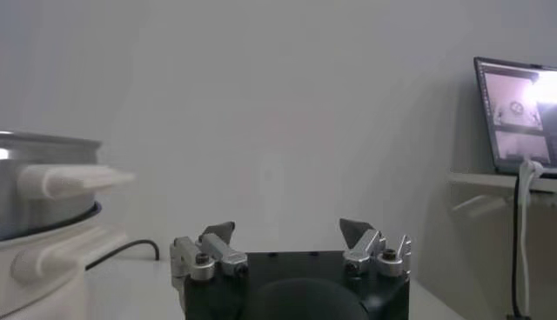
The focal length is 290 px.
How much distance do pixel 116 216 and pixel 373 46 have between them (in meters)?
0.624

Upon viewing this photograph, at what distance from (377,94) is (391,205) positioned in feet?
0.777

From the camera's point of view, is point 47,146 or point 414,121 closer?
point 47,146

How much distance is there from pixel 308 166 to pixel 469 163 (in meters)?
0.359

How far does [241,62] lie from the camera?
0.572m

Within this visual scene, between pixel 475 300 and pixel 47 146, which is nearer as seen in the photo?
pixel 47 146

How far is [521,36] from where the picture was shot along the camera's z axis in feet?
2.098

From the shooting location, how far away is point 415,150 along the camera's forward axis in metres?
0.612

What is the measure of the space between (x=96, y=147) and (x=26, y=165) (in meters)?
0.081

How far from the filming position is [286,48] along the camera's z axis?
1.907ft

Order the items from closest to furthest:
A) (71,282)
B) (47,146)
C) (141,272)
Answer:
(47,146) < (71,282) < (141,272)

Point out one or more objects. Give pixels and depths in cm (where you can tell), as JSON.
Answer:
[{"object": "steamer", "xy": [34, 183], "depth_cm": 19.6}, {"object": "power cord", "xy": [141, 242]}, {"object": "laptop", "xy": [519, 113], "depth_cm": 55.5}]

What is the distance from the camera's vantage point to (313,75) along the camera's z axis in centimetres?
58.7

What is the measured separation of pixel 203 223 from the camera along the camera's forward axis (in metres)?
0.568

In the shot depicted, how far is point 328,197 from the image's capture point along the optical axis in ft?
1.942

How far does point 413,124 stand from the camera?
2.006 feet

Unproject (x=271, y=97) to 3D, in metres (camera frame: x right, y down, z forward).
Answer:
(-0.019, -0.136, 0.579)

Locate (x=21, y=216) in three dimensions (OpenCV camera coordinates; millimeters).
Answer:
(-183, 37, 200)
